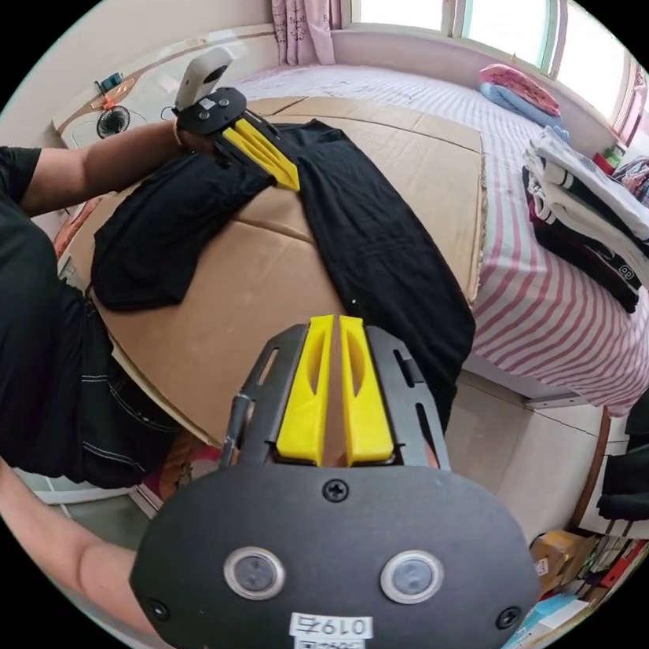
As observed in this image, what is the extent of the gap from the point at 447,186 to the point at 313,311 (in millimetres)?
307

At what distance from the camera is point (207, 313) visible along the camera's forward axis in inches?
9.31

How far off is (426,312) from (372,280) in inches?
2.55

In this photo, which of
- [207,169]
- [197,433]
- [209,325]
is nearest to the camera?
[197,433]

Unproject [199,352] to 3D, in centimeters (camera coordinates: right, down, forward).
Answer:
(-13.8, 3.1, 22.1)

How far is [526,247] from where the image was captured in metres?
0.254

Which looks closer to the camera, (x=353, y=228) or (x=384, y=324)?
(x=384, y=324)

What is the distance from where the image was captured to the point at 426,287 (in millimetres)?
216

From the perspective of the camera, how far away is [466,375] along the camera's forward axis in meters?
0.717

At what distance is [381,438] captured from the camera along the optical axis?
0.062 meters

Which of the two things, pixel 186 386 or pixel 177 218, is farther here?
pixel 177 218

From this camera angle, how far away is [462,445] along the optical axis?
24.71 inches

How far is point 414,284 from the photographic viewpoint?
0.219 m

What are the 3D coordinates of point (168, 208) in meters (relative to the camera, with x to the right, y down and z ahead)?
(-0.301, -0.217, 0.327)

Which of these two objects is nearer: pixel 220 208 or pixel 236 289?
pixel 236 289

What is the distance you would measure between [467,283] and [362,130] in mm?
459

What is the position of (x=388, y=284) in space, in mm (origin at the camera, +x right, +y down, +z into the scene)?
(67, -42, 222)

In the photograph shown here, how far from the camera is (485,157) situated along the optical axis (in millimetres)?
370

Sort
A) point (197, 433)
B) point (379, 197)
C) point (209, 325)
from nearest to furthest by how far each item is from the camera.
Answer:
point (197, 433)
point (209, 325)
point (379, 197)

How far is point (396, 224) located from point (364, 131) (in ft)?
1.155

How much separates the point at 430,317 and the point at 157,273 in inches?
14.34

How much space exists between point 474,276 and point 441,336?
0.305 feet

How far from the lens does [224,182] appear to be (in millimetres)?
330
